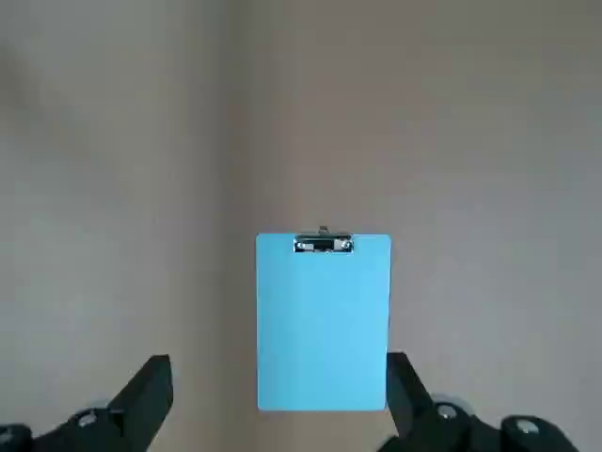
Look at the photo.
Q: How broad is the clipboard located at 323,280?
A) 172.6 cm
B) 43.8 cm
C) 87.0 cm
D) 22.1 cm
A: D)
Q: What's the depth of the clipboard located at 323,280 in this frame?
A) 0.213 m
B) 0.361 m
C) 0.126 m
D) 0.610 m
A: D)
